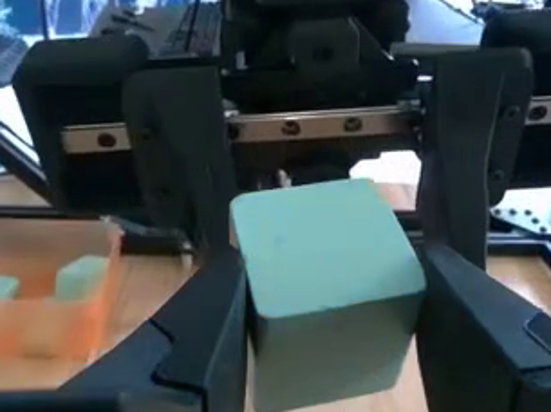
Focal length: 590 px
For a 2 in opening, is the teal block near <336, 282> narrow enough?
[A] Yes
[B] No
A
